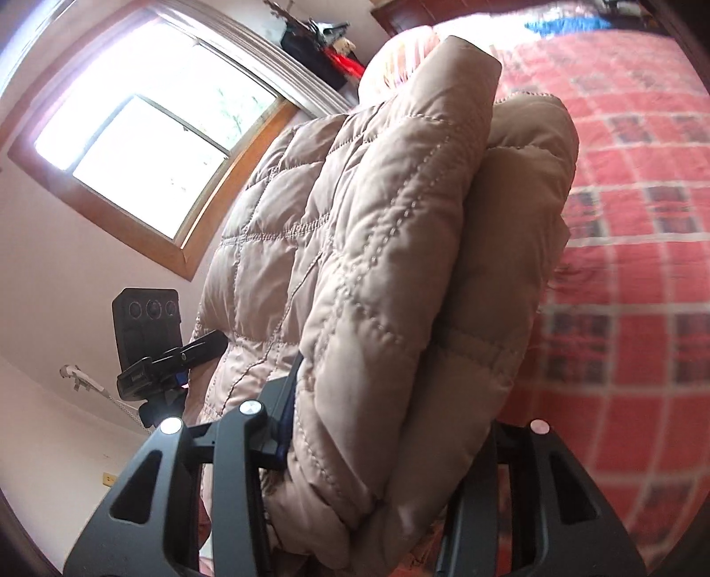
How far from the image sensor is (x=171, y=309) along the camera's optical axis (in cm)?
21.6

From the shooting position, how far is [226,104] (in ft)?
4.062

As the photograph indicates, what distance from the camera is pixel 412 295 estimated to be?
0.197 ft

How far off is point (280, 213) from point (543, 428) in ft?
0.509

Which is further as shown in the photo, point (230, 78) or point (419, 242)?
point (230, 78)

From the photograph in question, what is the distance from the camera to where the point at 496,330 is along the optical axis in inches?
2.49

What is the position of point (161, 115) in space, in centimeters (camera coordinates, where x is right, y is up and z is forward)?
(-110.6, 97.2, 97.8)

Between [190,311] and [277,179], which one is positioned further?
[190,311]

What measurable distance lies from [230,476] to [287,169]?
6.45 inches

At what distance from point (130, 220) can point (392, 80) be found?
139.8cm

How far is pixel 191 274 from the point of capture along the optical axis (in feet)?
3.844

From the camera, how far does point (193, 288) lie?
46.63 inches

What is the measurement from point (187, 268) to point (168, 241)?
176mm

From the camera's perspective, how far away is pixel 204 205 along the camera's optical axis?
120.6cm

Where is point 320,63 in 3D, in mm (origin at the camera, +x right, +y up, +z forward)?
(-263, 1591, 1410)

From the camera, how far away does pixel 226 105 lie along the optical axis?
1.238 metres

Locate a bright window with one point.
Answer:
(147,132)

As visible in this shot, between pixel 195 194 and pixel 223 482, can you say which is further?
pixel 195 194
